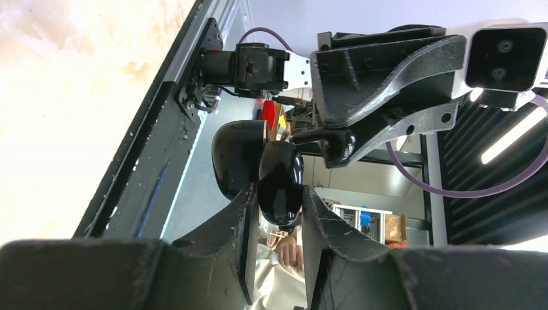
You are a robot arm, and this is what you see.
The small glossy black earbud at (282,164) length? Give it in cm. Return JSON. -> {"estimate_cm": 4}
Measure the width of the small glossy black earbud at (282,164) from the image. Give it in cm. Return JSON. -> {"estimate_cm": 2}
From this vantage point, how far off is the small glossy black earbud at (282,164)? Give it in cm. Return JSON. -> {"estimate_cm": 13}
